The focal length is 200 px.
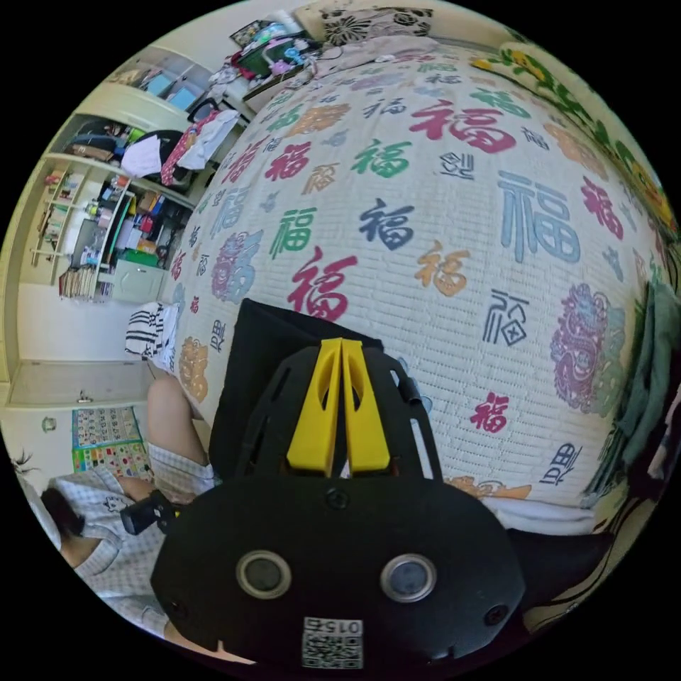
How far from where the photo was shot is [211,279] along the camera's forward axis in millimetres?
430

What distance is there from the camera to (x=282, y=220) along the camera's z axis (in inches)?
13.07

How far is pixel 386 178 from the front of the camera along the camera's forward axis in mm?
245

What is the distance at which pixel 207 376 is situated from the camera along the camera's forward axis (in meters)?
0.42

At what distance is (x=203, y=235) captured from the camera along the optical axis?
477 mm

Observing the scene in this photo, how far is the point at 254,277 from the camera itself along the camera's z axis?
0.35 m

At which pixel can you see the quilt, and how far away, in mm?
[454,213], 207 mm

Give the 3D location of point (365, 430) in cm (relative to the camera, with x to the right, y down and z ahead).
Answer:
(0.9, 3.0, 6.8)

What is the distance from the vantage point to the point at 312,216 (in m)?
0.30

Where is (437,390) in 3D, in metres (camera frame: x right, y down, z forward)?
(0.114, 0.053, 0.219)

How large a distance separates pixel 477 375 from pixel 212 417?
0.55 metres

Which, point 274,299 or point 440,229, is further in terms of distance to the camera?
point 274,299

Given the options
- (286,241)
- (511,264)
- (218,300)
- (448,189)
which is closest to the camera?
(511,264)

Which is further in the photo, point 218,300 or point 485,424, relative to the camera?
point 218,300

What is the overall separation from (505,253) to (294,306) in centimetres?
31.1

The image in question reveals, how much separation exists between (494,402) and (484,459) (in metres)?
0.07

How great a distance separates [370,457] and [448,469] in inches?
8.94

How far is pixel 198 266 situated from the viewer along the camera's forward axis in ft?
1.54
